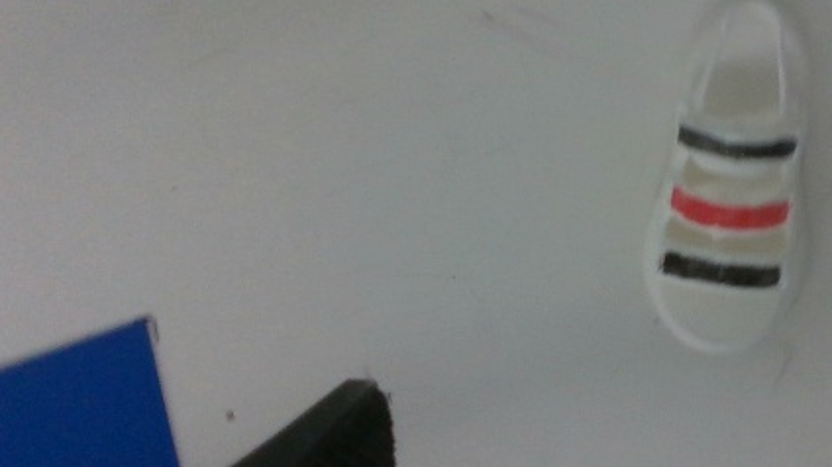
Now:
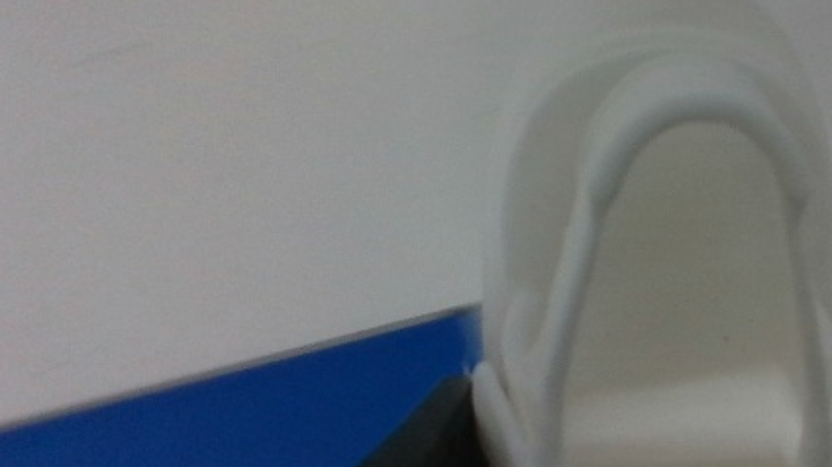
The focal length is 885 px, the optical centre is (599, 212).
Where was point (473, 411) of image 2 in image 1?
on the gripper
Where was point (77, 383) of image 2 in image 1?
out of view
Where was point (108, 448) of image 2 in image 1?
out of view
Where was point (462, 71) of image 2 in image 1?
[187, 178]
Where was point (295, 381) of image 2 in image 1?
[76, 368]
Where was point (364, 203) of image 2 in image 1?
[125, 257]
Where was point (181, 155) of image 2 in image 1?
[29, 232]
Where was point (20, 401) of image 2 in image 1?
out of view
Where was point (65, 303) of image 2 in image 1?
out of view
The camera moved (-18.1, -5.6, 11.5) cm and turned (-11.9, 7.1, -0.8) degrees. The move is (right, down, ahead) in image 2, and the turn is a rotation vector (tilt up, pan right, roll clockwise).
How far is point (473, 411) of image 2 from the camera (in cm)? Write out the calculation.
Same point in image 1: it moves with the camera, so can't triangulate
Depth by eye: about 10.7 cm
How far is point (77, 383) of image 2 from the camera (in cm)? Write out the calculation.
Same point in image 1: out of view, so can't triangulate
Depth by eye: about 22.5 cm
